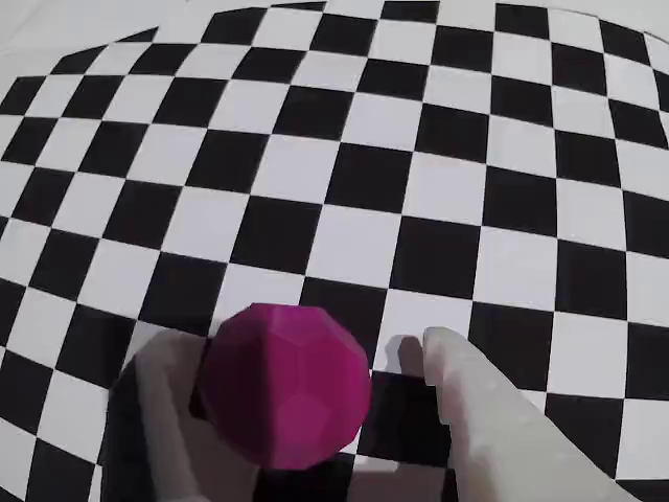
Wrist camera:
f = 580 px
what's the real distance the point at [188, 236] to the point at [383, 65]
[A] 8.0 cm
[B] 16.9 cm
A
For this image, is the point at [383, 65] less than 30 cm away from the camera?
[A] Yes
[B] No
A
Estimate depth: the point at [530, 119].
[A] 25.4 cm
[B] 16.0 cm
B
